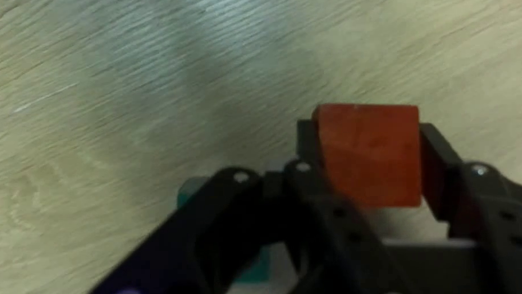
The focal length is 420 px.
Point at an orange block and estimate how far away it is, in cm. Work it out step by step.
Pixel: (368, 132)
Endpoints: (365, 105), (368, 207)
Size in pixels = √((368 - 365)² + (207 - 105)²) = 102 px
Real size ≈ 3.9 cm
Depth = focal length · real size / size in pixels = 420 · 3.9 / 102 = 16.1 cm
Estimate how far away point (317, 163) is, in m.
0.135
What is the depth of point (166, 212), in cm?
27.9
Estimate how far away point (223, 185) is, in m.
0.119
